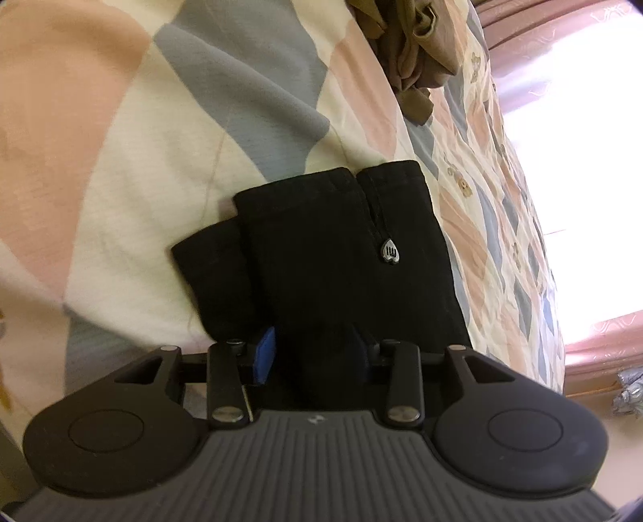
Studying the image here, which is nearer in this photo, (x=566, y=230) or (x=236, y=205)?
(x=236, y=205)

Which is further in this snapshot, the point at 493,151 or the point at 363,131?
the point at 493,151

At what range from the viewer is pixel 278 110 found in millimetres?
157

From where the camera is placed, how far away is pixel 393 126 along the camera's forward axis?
268 mm

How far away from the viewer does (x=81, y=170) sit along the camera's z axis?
0.301ft

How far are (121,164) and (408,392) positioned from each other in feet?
0.448

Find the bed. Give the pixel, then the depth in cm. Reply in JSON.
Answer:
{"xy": [120, 169], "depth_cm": 10.5}

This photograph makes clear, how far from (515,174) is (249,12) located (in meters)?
0.893

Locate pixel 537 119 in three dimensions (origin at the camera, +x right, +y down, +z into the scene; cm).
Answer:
(125.4, -79.5, 123.8)

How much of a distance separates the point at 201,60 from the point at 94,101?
60mm

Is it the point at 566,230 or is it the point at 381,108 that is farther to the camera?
the point at 566,230

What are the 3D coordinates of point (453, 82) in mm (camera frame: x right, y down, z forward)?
(267, -346, 477)

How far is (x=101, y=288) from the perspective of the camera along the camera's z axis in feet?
0.308

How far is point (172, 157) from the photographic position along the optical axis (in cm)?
12.2

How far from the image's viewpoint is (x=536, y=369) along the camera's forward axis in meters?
0.604

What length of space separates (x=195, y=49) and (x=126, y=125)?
0.185ft

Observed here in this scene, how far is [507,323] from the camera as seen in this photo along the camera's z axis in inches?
17.99

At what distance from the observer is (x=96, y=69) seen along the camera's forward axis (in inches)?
3.58
